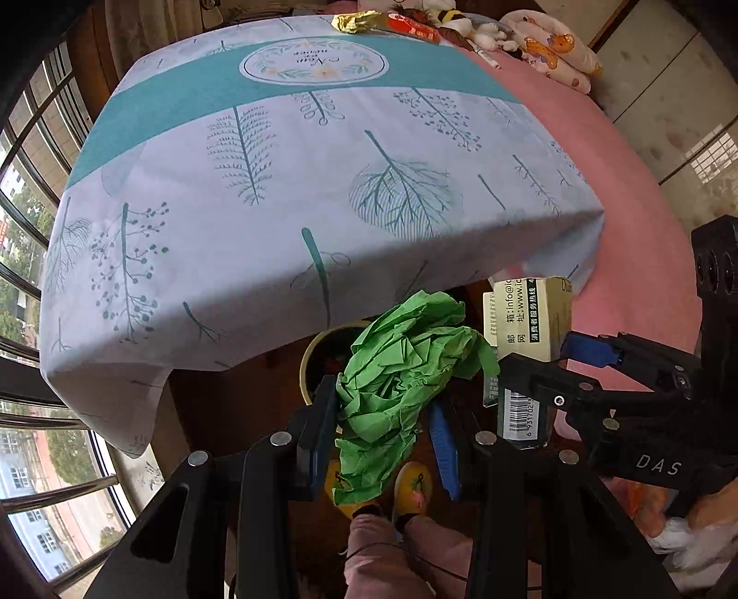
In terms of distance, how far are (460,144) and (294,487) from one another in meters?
0.311

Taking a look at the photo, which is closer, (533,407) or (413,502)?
(533,407)

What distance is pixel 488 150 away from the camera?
0.259 meters

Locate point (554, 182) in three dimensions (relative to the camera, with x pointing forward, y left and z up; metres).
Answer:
(0.277, -0.216, 0.166)

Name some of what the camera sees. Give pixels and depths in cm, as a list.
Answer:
- yellow-rimmed bin (306,363): 56.5 cm
- green paper wad (396,382): 10.5 cm

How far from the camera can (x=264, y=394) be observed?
29.81 inches

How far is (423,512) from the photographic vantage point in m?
0.651

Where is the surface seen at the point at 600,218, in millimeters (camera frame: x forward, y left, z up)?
(311, -327, 145)

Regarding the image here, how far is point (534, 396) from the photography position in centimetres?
12.0

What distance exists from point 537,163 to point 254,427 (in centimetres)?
88.4

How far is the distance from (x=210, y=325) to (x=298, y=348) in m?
0.664

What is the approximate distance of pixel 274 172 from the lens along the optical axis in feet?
0.624

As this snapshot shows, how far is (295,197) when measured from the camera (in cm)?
18.7

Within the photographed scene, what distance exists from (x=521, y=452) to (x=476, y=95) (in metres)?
0.448

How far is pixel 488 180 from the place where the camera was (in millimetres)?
239

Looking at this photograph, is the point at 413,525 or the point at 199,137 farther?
the point at 413,525

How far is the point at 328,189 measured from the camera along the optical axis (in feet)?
0.640

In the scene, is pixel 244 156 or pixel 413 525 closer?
pixel 244 156
